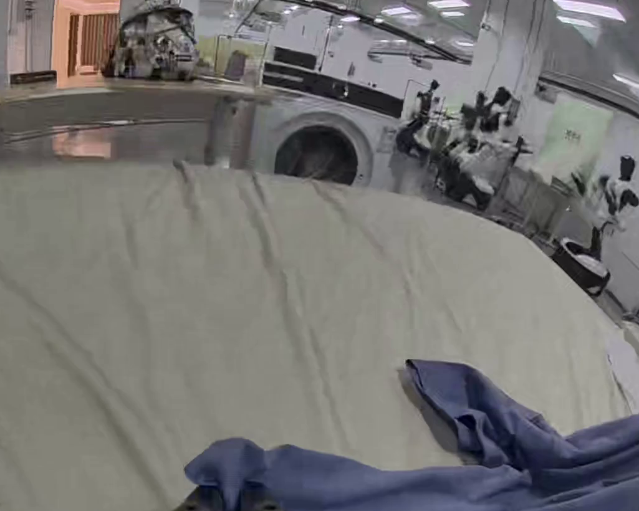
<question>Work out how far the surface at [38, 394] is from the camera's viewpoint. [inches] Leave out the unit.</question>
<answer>7.6</answer>
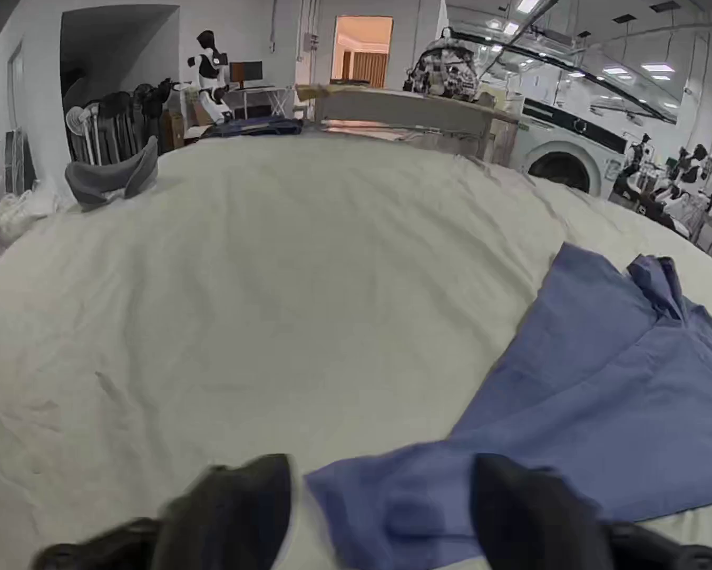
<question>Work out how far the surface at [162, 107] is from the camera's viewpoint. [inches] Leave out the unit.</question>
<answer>126.3</answer>
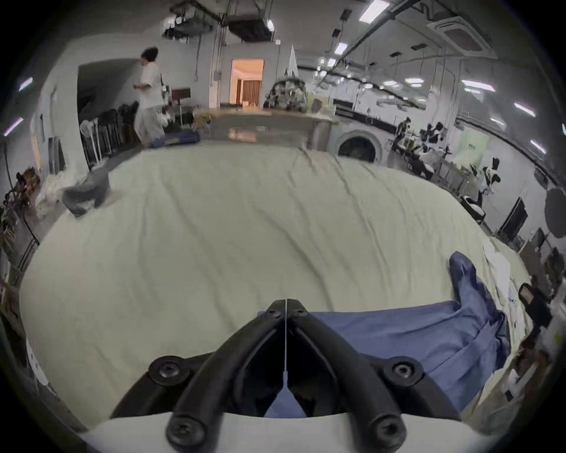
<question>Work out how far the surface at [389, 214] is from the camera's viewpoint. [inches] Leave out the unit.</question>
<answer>16.9</answer>
